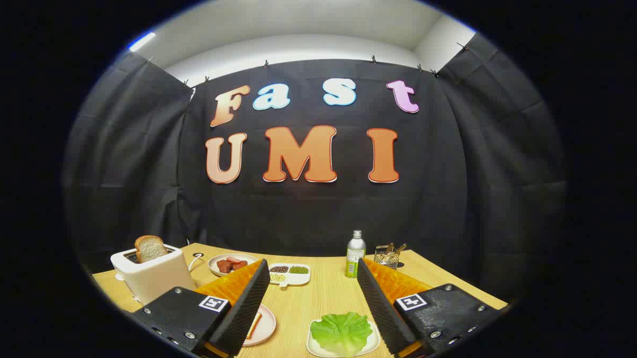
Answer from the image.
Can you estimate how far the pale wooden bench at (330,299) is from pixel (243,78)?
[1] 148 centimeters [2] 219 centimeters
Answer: 1
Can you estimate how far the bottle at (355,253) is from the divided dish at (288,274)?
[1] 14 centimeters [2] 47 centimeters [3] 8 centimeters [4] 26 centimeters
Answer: 4
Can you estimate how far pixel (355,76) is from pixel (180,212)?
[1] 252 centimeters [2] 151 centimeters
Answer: 2
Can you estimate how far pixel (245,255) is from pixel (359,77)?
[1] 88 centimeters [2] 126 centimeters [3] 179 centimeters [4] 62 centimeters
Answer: 2
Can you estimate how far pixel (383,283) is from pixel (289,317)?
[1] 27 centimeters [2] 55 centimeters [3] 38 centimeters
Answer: 3
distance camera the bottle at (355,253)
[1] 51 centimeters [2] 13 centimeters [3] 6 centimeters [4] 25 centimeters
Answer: 1
